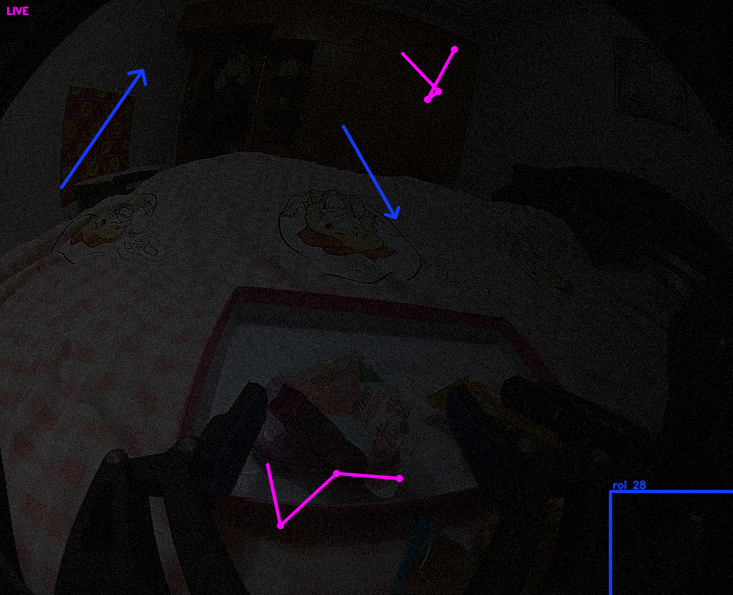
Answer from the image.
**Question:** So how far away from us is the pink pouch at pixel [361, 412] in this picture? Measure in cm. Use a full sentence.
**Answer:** The distance from the camera to the pink pouch at pixel [361, 412] comes out to 13.3 cm.

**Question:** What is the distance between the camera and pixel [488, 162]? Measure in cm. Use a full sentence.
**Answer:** The z-distance from the camera to pixel [488, 162] is 204.1 cm.

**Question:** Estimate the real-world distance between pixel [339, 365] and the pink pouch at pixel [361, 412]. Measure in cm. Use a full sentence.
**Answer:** A string stretched from pixel [339, 365] to the pink pouch at pixel [361, 412] would measure 2.9 cm.

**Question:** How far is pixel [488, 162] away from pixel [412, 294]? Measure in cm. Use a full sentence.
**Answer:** The distance from pixel [488, 162] to pixel [412, 294] is 241.0 cm.

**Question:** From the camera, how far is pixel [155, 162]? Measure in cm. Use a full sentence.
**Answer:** Looking through the camera, pixel [155, 162] is about 197.3 cm away.

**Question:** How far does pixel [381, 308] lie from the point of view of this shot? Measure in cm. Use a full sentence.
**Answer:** From where the picture was taken, pixel [381, 308] is about 26.5 cm away.

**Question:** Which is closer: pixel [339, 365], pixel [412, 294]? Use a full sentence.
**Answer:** Of pixel [339, 365] and pixel [412, 294], nearest the camera position is pixel [339, 365].

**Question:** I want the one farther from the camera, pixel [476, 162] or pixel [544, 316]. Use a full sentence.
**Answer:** Depth comparison of pixel [476, 162] and pixel [544, 316]: the farther is pixel [476, 162].

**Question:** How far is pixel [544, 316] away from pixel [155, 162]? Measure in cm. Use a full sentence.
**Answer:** The Euclidean distance from pixel [544, 316] to pixel [155, 162] measures 317.0 cm.

